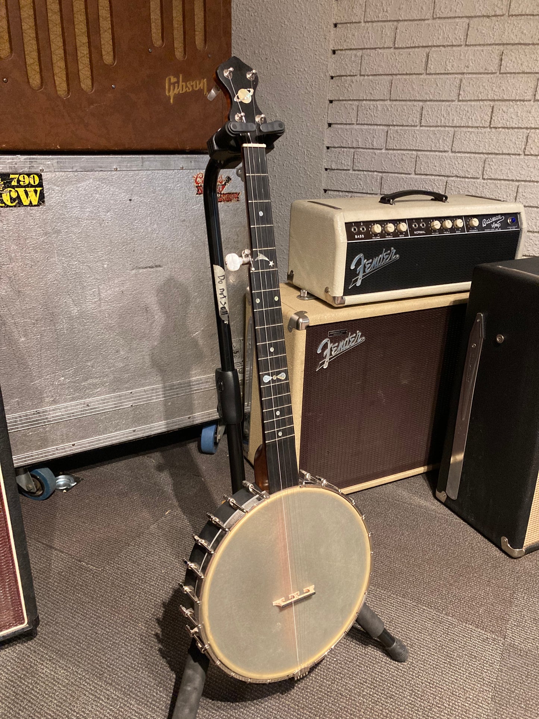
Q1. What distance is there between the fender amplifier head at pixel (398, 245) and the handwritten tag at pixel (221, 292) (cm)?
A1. 44.6 cm

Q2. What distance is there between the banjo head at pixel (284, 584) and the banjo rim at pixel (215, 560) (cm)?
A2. 13.7 cm

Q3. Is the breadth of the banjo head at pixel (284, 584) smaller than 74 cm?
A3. yes

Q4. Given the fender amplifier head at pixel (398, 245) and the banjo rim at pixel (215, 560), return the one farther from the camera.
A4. the fender amplifier head

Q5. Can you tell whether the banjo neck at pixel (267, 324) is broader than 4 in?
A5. no

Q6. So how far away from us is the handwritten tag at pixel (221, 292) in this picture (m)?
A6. 1.331 m

